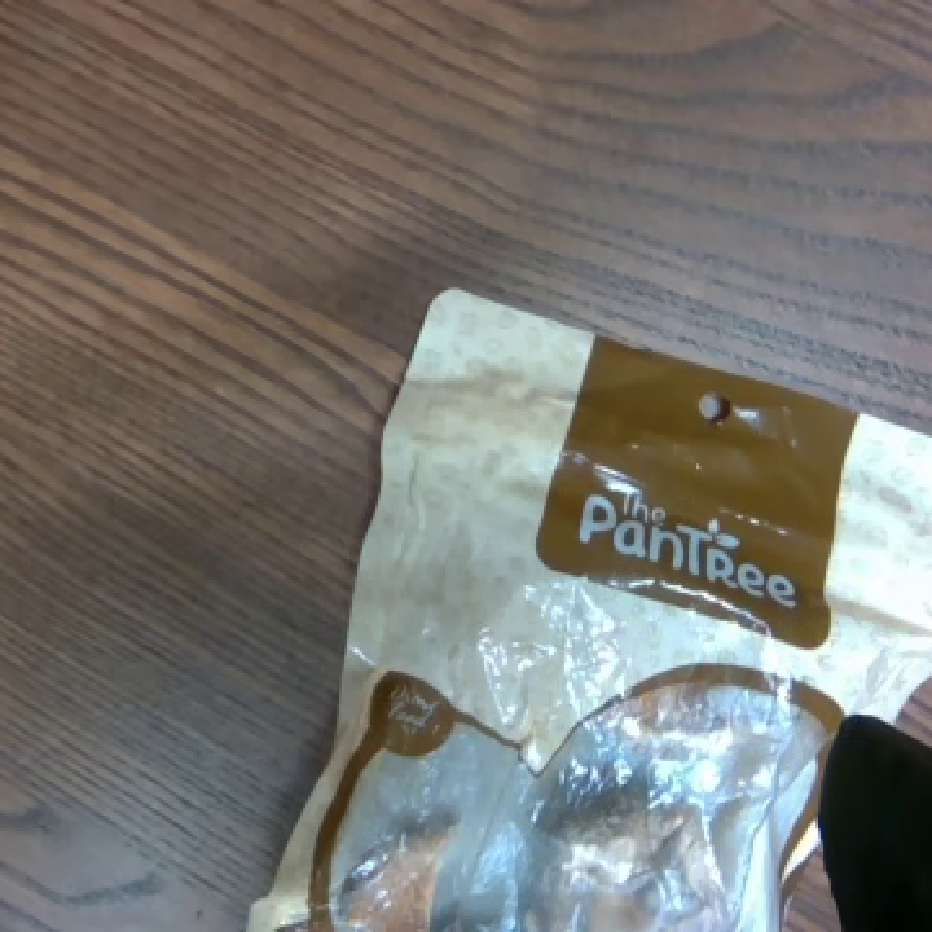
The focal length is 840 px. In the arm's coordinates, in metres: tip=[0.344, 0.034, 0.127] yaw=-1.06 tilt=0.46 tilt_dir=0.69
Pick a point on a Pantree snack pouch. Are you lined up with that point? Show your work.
Pantree snack pouch: at (682, 568)
Going straight down, the gripper lands at: (401, 599)
Offset right in the picture ~ 0.067 m
Offset up in the picture ~ 0.011 m
Picture right, in the arm's axes = (cos(yaw), sin(yaw)) = (cos(-1.06), sin(-1.06)) = (0.489, -0.872)
Picture up, in the arm's axes = (-sin(yaw), cos(yaw)) = (0.872, 0.489)
Move = offset right * picture right + offset up * picture up = 0.067 * (0.489, -0.872) + 0.011 * (0.872, 0.489) = (0.042, -0.053) m
New position = tip + move = (0.344, 0.034) + (0.042, -0.053) = (0.386, -0.019) m
Length of the move = sqrt(0.042**2 + (-0.053)**2) = 0.068 m
Lined up (within 0.02 m)? 0.068 >= 0.02, so no
